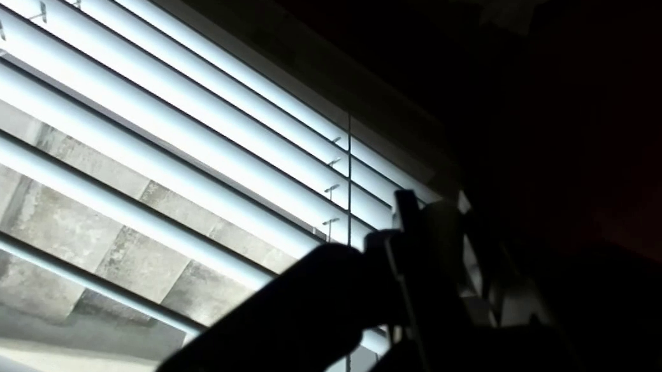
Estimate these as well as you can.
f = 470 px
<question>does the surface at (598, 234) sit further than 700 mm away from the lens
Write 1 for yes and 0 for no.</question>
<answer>0</answer>
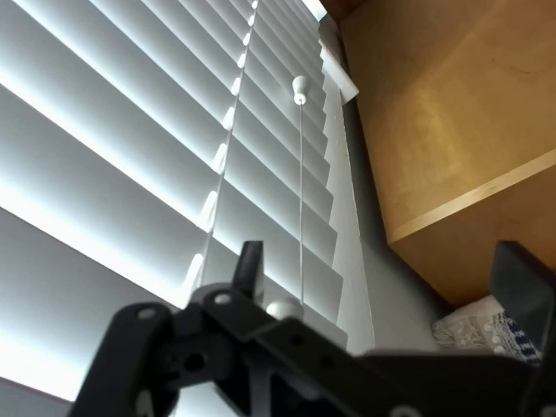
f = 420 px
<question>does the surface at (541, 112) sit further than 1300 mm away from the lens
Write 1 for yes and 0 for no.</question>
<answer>0</answer>
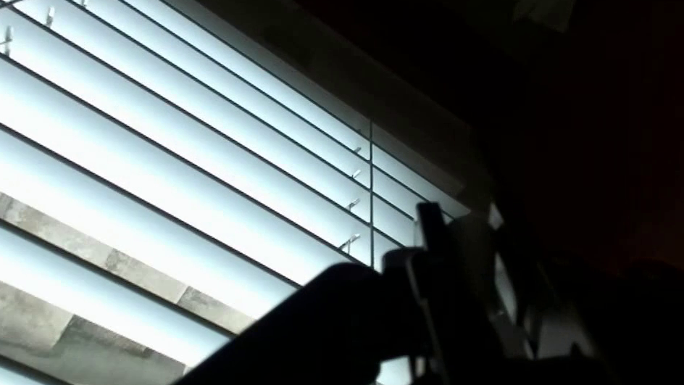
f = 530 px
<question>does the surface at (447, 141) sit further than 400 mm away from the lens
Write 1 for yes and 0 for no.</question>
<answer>1</answer>
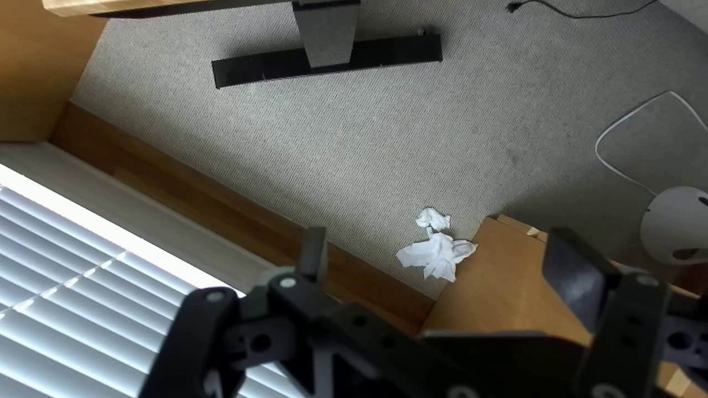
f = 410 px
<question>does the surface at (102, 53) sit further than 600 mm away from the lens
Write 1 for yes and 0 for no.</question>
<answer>1</answer>
